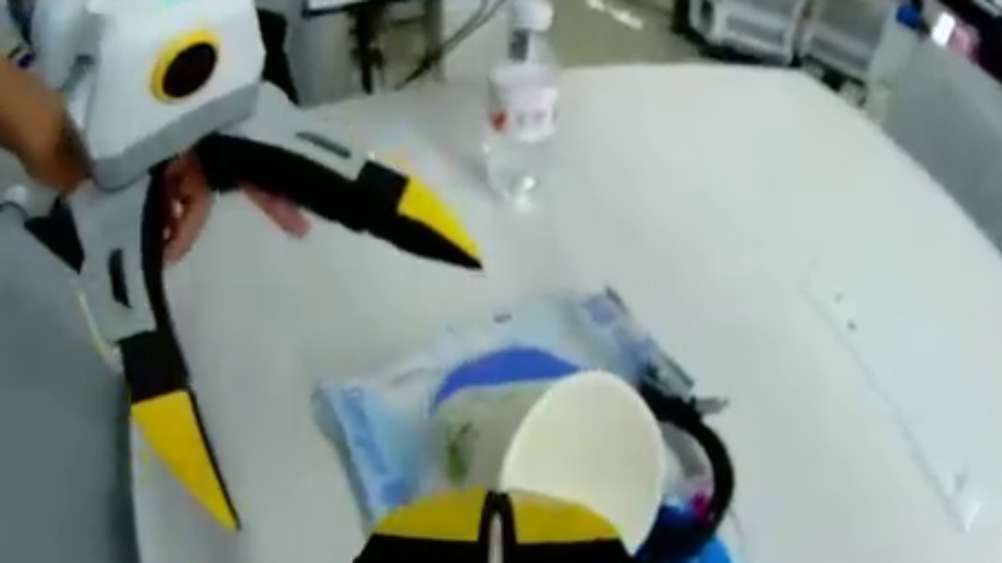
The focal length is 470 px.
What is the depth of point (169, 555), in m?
0.203
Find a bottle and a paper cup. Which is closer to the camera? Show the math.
Bottle: at (524, 87), depth ≈ 34.3 cm
Paper cup: at (573, 439), depth ≈ 13.9 cm
Compare the depths: 13.9 < 34.3
Closer: paper cup
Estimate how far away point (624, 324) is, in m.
0.313
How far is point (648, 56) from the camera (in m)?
2.587
